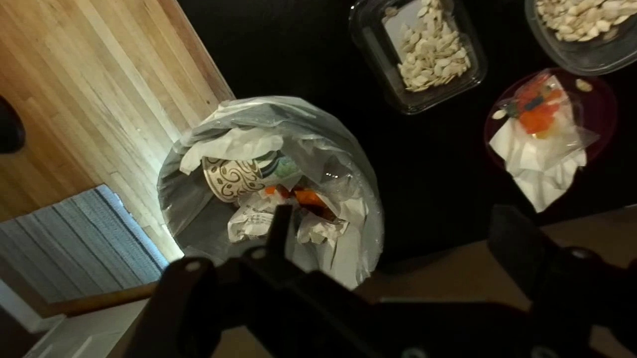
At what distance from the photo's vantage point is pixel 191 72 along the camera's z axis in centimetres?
147.1

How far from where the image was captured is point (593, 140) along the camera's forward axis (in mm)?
552

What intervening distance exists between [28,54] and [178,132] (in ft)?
2.30

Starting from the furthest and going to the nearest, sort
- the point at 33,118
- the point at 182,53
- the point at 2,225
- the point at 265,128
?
1. the point at 2,225
2. the point at 33,118
3. the point at 182,53
4. the point at 265,128

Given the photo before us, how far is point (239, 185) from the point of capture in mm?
420

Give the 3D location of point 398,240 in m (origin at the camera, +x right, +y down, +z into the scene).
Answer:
(0.161, 0.127, 0.760)

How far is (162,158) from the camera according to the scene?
1.72 metres

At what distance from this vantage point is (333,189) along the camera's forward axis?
1.544ft

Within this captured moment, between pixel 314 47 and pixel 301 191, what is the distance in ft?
0.83

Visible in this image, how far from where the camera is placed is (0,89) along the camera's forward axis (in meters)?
1.69

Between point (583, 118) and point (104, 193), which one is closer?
point (583, 118)

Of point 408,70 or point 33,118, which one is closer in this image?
point 408,70

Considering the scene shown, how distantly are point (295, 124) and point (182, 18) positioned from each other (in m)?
1.24

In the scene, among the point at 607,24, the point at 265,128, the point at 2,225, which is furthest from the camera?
the point at 2,225

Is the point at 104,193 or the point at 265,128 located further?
the point at 104,193

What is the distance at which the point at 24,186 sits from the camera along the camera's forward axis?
6.545ft

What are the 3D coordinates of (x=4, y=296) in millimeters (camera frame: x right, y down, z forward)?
(-2155, 792, 2492)

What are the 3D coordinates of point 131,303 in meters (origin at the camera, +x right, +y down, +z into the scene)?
(-1.204, 0.781, 2.317)

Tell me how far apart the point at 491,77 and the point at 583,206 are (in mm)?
294

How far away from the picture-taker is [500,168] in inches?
24.91

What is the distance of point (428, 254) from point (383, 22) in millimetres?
465

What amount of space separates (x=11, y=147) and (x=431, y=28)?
2112 mm

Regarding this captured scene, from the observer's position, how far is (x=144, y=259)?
209.2 cm
